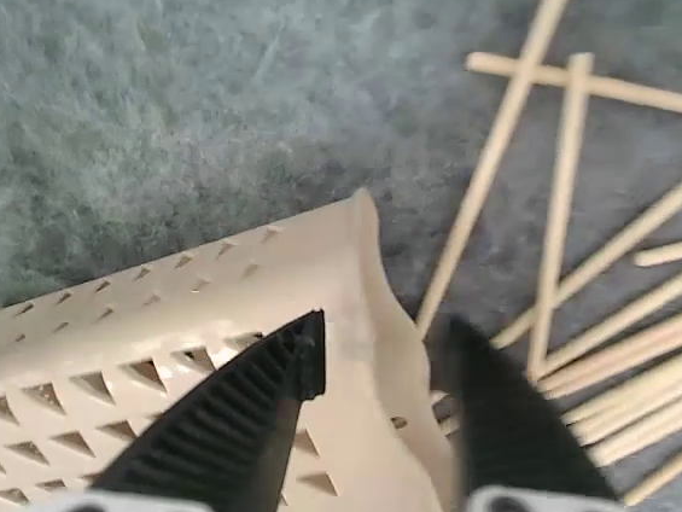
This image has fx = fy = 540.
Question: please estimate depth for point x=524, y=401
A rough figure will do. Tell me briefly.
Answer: Approximately 10 centimeters.

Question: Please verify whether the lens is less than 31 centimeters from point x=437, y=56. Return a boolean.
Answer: True

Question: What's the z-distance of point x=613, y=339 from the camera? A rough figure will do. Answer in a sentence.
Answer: It's 22 centimeters away.

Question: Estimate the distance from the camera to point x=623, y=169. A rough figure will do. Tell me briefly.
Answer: Close to 19 centimeters.

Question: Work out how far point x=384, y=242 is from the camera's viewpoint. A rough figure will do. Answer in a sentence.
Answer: It's roughly 21 centimeters from the lens.

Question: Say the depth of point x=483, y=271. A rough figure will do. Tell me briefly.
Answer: 21 centimeters, roughly.

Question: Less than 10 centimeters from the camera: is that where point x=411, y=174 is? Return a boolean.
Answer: False

